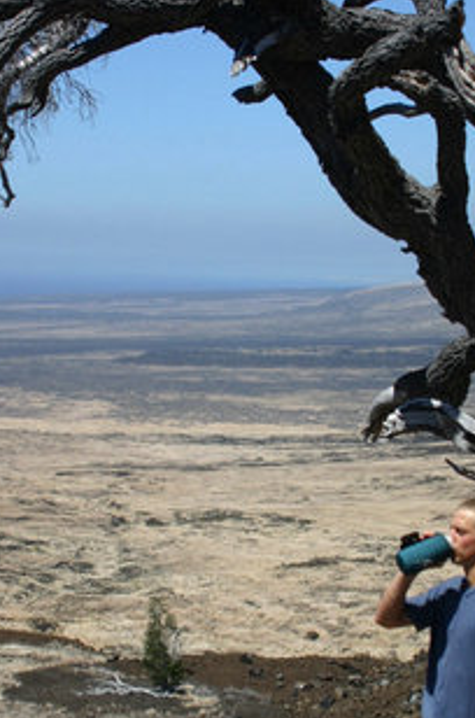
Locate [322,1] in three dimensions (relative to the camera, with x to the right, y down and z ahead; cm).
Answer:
(38, -160, 531)

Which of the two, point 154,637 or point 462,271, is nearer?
point 462,271

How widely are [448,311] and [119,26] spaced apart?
198 cm

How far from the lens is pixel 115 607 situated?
18.0 meters

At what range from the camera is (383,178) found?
17.1ft

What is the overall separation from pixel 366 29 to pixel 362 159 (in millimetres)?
620

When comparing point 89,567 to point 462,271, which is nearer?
point 462,271

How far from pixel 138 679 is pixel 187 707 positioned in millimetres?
1171

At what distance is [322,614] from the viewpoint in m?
17.5

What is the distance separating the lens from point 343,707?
11245 millimetres

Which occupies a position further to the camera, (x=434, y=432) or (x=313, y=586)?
(x=313, y=586)

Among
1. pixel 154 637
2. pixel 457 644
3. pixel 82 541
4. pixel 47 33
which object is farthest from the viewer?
pixel 82 541

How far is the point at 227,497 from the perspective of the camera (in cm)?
3217

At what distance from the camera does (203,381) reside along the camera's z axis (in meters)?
77.9

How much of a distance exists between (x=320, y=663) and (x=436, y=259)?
9.60 meters

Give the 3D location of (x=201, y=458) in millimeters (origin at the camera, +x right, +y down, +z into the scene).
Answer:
(-1305, 3596, 42062)

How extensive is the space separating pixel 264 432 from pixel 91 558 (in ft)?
94.7

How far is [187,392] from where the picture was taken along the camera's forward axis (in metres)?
70.4

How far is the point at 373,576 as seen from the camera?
20670 mm

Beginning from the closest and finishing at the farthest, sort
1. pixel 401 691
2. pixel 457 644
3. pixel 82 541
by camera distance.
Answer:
pixel 457 644, pixel 401 691, pixel 82 541

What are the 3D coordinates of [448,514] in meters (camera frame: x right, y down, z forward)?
(5.19, 3.82, 28.42)

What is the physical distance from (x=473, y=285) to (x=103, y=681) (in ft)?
30.0

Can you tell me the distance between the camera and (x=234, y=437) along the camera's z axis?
49.3 m
